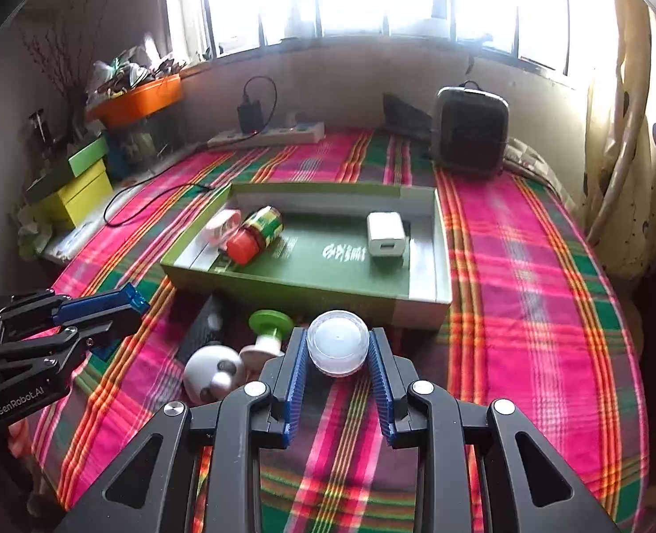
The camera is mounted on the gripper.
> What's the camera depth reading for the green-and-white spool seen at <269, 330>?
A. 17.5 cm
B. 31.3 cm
A. 17.5 cm
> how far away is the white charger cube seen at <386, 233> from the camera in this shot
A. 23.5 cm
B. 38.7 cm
A. 23.5 cm
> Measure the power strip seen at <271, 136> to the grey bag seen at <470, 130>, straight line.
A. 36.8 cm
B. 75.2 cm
A. 36.8 cm
